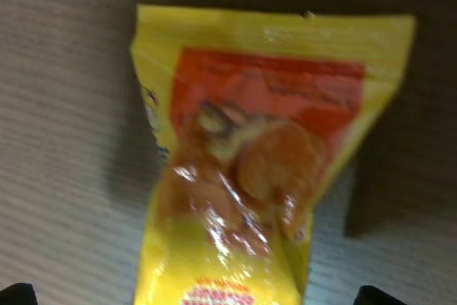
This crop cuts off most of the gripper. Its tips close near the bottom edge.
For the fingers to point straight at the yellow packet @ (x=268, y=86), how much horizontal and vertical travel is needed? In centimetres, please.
1.9 cm to the right, then 5.7 cm up
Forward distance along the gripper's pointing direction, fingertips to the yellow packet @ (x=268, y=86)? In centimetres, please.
~1.3 cm
